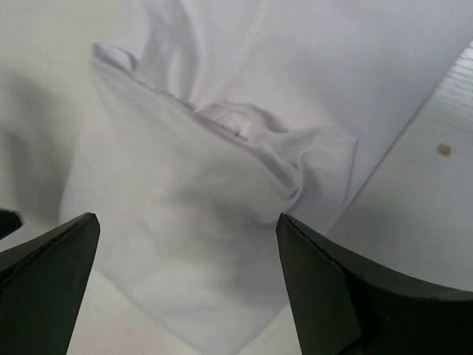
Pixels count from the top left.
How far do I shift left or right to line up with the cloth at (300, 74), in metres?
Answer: 0.060 meters right.
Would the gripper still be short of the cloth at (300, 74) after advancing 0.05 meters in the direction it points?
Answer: Yes.
